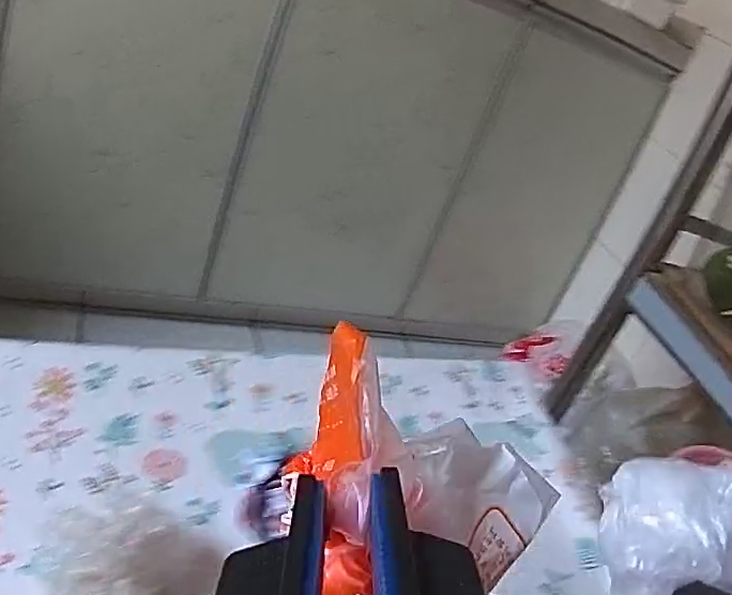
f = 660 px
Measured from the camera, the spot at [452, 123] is 110.0 centimeters away.
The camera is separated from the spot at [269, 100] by 97.4 centimeters.
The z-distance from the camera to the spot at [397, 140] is 108.8 centimeters.
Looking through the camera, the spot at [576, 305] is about 139.9 centimeters away.
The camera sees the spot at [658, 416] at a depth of 76.8 centimeters.
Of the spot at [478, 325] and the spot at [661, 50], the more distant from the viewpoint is the spot at [478, 325].
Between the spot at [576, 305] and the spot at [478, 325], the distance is 22.1 centimeters.
